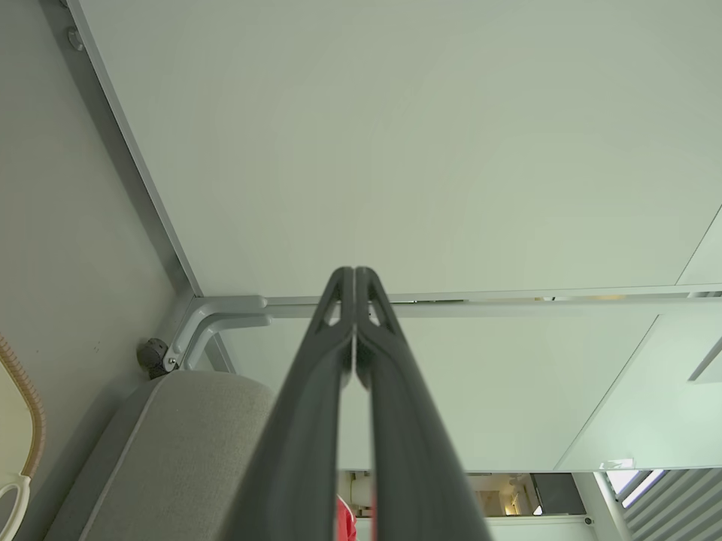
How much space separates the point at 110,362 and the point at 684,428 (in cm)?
162.7

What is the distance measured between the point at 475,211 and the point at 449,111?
0.205 metres

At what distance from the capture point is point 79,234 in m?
0.601

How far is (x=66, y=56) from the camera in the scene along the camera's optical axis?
0.566 m

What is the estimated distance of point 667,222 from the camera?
73.0 cm

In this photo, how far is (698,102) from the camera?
23.07 inches

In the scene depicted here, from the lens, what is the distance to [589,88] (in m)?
0.579

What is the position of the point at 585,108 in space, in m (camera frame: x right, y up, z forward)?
(0.366, 0.264, 0.598)

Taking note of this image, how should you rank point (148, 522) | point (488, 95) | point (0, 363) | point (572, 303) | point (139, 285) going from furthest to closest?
point (572, 303)
point (139, 285)
point (488, 95)
point (148, 522)
point (0, 363)

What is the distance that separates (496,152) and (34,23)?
2.545 feet

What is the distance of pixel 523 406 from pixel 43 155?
1283mm

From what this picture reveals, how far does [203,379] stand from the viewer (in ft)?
2.314

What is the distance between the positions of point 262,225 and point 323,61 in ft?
1.108

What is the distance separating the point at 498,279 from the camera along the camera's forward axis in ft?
2.738

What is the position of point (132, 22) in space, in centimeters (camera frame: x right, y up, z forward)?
(-35.1, 38.4, 52.2)

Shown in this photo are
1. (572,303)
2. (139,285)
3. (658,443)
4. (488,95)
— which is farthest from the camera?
(658,443)

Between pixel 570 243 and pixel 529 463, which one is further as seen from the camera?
pixel 529 463

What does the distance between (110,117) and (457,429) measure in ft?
4.122

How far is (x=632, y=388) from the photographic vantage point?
3.461ft

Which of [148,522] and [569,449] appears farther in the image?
[569,449]

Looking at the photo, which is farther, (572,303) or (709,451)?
(709,451)

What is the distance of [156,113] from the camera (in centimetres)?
61.0

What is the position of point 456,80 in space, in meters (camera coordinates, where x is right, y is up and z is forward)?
(0.153, 0.303, 0.580)
